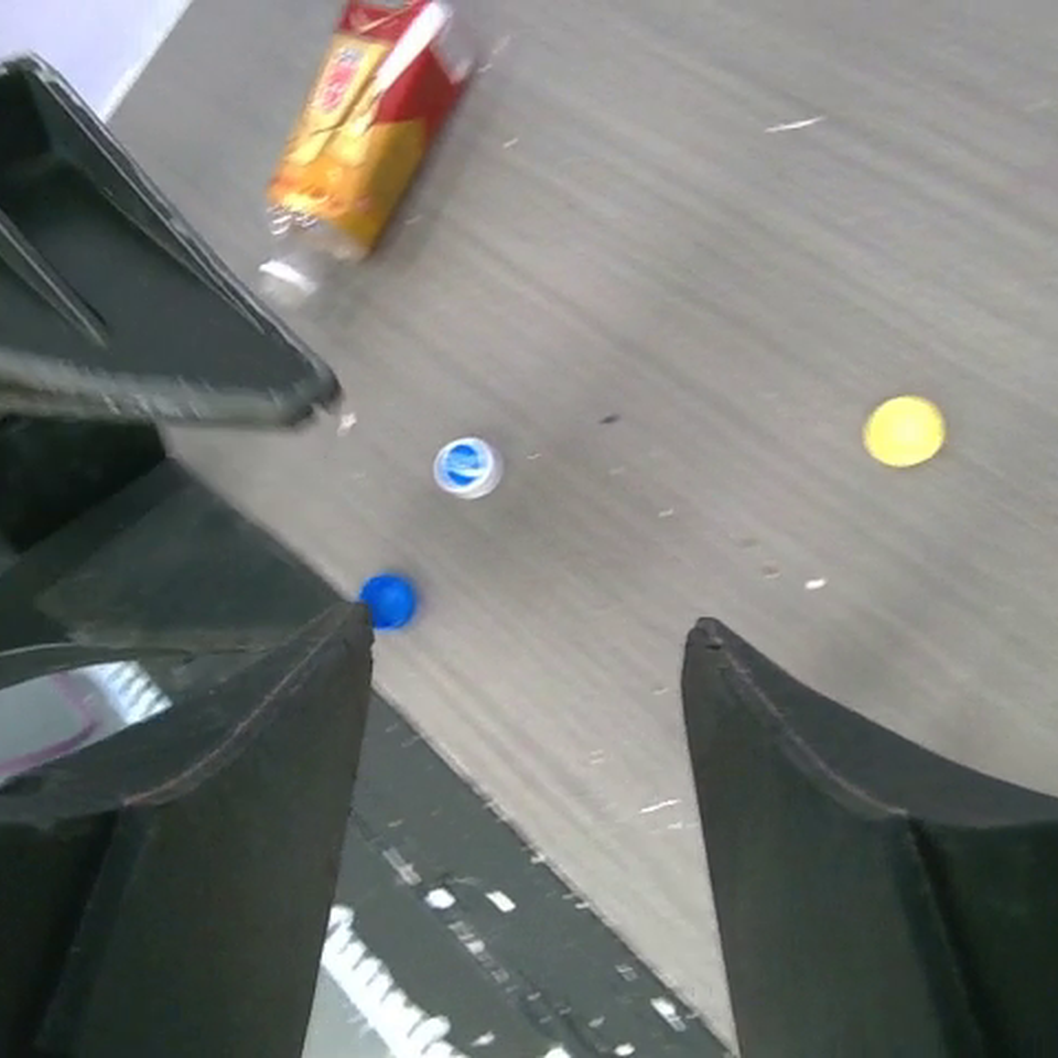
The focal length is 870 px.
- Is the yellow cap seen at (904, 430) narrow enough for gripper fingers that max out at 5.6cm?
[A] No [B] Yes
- B
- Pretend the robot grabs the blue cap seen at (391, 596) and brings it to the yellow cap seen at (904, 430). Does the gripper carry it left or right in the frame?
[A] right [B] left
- A
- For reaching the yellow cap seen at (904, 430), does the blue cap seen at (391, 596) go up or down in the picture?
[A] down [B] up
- B
